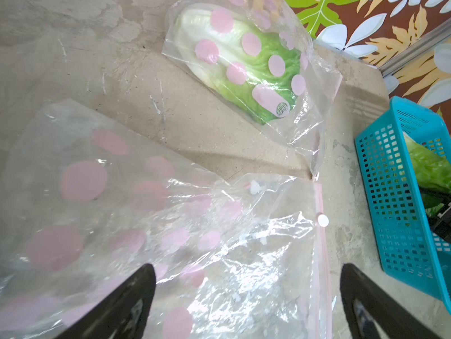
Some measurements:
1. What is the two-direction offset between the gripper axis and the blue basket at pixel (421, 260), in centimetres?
27.9 right; 17.7 down
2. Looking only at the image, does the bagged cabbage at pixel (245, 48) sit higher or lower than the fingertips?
higher
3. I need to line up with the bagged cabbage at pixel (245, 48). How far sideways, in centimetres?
0.7 left
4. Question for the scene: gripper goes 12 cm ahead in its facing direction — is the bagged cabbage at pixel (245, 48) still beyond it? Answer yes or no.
yes
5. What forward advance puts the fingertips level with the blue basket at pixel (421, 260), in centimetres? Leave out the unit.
14.8
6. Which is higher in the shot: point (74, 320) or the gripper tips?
the gripper tips
